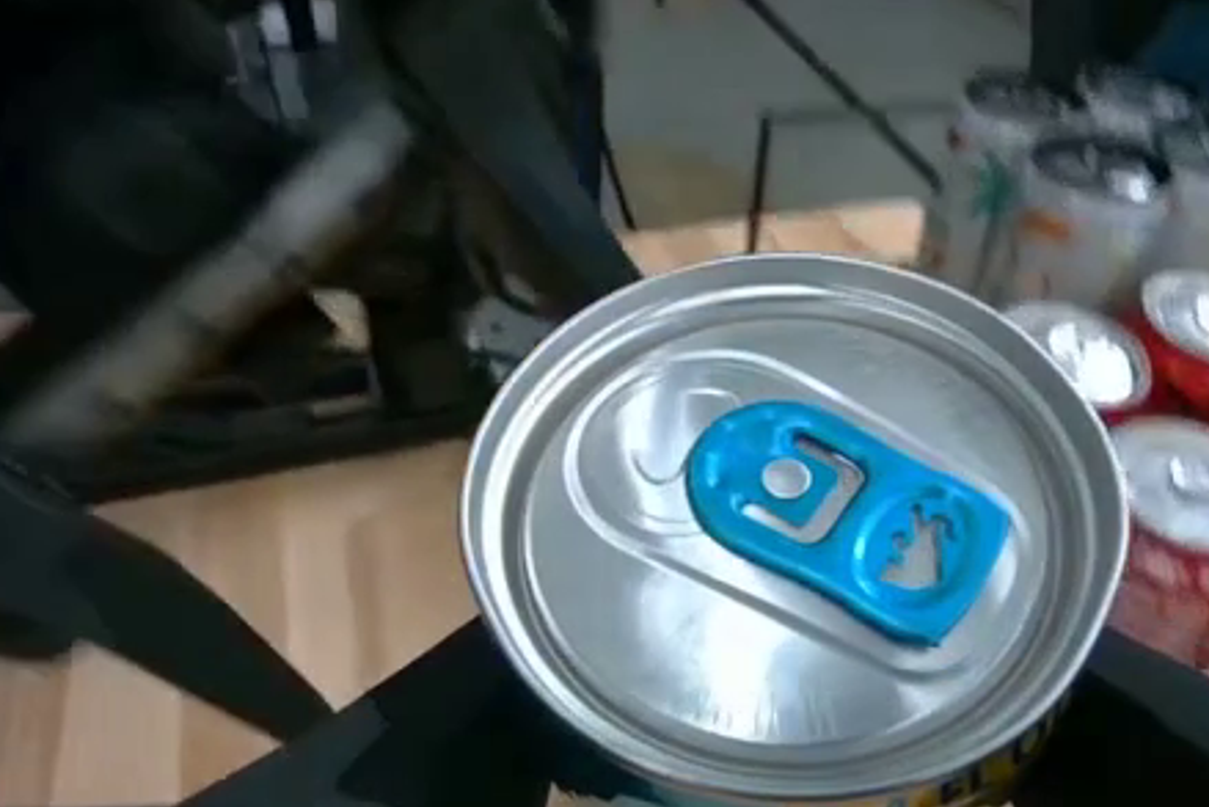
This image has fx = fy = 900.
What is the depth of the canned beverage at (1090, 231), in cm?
34.2
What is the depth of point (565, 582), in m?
0.067
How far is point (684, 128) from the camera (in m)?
2.714
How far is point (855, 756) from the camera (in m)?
0.063
